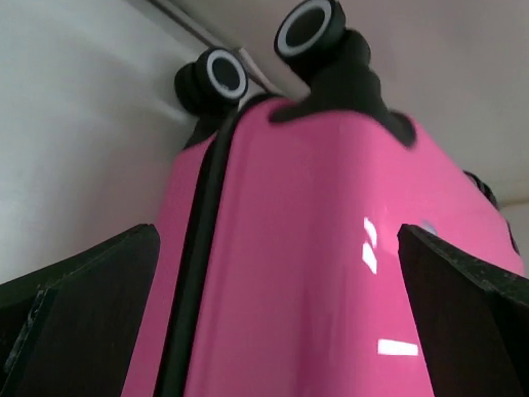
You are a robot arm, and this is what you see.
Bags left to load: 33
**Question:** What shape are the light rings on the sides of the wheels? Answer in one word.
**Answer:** Round

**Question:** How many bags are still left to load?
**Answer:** There are 33 bags left to load.

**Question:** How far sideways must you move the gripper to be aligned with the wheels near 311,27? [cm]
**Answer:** Roughly 1.8 centimeters to the right.

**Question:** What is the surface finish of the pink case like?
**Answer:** It is smooth and glossy, with bright reflections of light on it.

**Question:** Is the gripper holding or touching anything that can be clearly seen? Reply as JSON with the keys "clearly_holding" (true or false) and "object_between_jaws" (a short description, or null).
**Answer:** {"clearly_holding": false, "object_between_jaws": "pink suitcase"}

